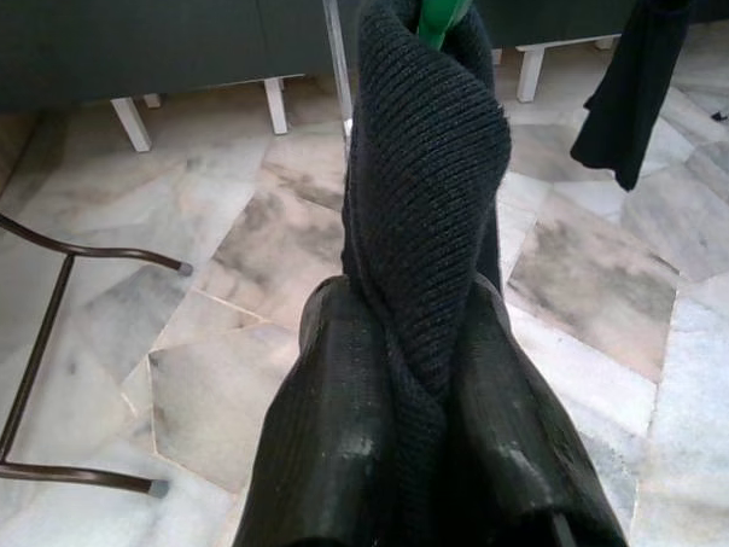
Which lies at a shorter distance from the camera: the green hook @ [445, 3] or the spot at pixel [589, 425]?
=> Should be the green hook @ [445, 3].
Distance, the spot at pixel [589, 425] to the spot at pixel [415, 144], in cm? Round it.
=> Looks like 83 cm.
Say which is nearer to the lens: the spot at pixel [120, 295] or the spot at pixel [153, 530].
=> The spot at pixel [153, 530] is in front.
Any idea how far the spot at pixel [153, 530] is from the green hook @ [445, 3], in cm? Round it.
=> approx 80 cm
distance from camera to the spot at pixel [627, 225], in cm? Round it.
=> Estimated at 102 cm.
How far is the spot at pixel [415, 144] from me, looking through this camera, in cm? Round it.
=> Around 6 cm.
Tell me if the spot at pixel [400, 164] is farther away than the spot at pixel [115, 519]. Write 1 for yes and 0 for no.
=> 0
